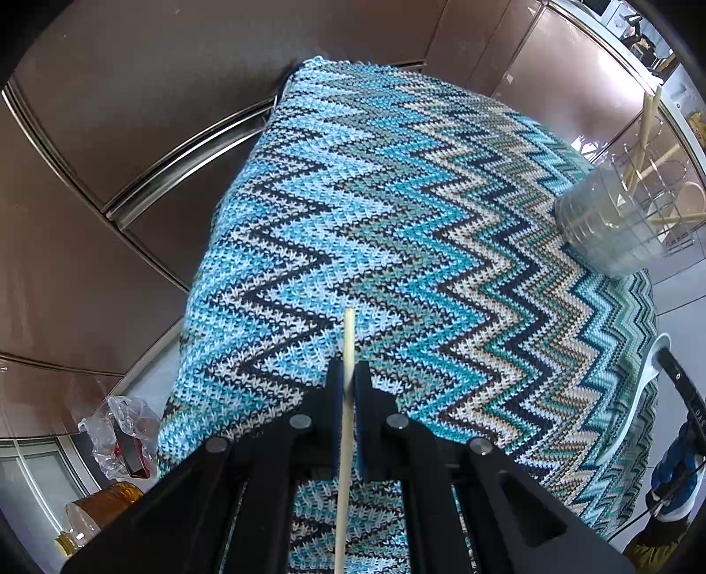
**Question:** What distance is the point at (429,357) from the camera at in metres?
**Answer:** 0.156

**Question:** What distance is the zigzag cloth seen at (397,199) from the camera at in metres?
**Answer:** 0.185

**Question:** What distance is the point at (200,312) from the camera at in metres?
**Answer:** 0.146

